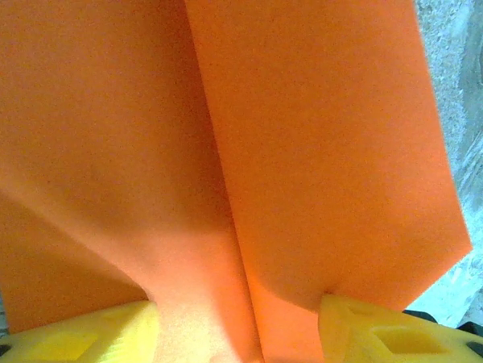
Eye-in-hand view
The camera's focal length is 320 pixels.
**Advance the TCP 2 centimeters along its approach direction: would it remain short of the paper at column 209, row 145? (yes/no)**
No.

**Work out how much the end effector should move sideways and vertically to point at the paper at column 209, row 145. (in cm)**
You'd go 0.6 centimeters left and 4.8 centimeters up.

